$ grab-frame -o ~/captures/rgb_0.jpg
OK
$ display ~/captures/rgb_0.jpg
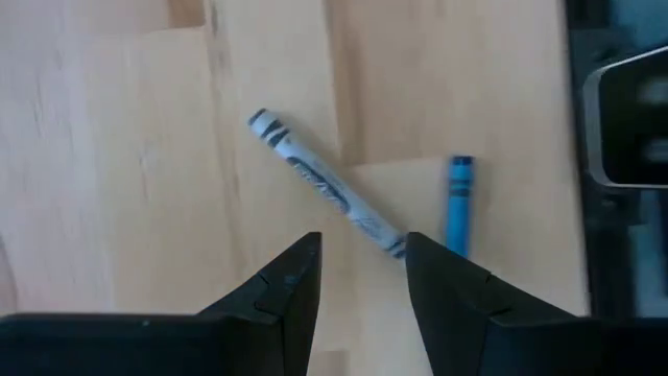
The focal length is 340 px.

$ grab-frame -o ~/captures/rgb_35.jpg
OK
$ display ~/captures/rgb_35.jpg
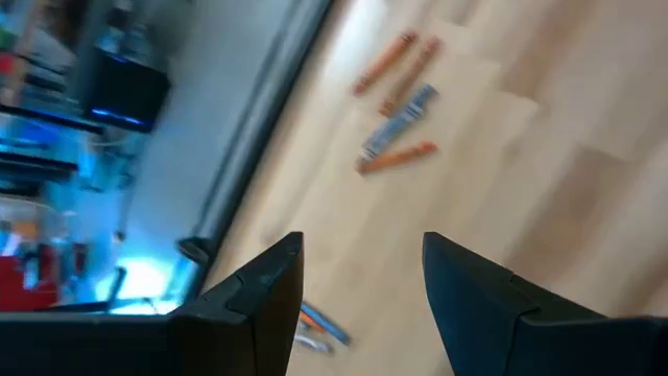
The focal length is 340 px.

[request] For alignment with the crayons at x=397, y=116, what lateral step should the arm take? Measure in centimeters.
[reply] right 5.1 cm
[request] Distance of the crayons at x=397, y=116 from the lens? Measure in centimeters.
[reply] ~34.5 cm
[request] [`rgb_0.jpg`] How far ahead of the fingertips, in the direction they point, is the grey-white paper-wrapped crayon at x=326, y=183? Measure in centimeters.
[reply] ~2.2 cm
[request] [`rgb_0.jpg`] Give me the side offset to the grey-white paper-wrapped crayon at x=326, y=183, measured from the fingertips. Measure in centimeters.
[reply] left 1.4 cm
